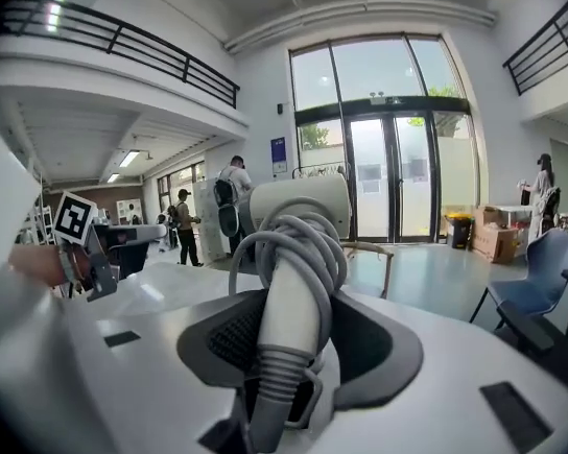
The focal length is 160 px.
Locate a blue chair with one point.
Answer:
[546,261]

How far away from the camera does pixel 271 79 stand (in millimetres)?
2467

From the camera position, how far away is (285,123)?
8.473ft

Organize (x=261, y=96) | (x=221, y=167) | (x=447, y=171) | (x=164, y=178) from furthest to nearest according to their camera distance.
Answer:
1. (x=164, y=178)
2. (x=221, y=167)
3. (x=261, y=96)
4. (x=447, y=171)

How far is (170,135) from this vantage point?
2.725 meters

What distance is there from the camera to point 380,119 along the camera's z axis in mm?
2105

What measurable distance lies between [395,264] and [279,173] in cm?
246.3

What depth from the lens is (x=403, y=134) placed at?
2001mm

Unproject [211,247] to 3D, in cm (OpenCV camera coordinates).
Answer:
(-165.0, 48.3, 348.6)

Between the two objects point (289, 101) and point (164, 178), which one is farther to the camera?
point (164, 178)

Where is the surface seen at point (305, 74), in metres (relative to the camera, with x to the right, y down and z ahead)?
(0.354, -3.124, 2.407)

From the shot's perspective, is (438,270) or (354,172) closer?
(438,270)

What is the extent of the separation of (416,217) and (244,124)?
148.56 inches

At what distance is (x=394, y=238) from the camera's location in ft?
8.113

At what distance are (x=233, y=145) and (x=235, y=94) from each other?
1.188 metres

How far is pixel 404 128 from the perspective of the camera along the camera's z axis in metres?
1.966

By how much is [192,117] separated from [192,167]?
2.725m

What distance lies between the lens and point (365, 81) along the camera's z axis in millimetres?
1991
